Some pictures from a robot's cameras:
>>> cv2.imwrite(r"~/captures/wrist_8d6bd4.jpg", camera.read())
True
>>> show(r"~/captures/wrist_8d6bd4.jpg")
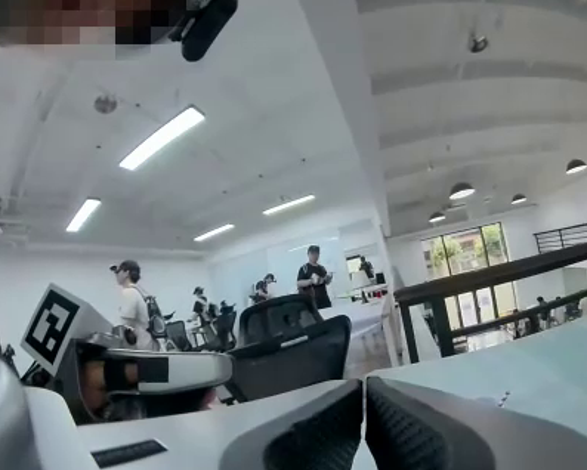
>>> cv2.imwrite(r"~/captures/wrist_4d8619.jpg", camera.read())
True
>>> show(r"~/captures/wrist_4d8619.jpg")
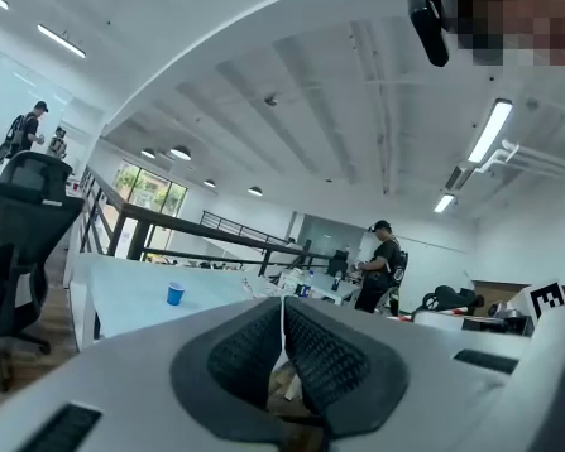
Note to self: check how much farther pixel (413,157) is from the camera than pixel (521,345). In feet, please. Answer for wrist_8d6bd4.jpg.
14.3 feet more distance.
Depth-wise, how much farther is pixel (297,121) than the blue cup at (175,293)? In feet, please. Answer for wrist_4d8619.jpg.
Estimated 11.6 feet.
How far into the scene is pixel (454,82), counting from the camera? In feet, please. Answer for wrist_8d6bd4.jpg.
Pixel (454,82) sits about 9.1 feet away.
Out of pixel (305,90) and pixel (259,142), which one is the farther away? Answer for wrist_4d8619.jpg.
The farther one is pixel (259,142).
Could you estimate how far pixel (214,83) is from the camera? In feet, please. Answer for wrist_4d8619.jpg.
Pixel (214,83) sits about 11.5 feet away.
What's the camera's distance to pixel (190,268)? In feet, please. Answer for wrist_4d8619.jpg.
It's roughly 4.1 feet from the lens.
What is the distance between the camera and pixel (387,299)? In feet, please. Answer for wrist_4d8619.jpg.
Close to 8.6 feet.
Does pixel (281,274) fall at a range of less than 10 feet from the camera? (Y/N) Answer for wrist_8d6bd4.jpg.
N.
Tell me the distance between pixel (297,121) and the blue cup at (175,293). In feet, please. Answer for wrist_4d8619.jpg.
About 15.1 feet.
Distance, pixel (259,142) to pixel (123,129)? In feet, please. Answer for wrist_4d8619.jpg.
Looks like 16.1 feet.
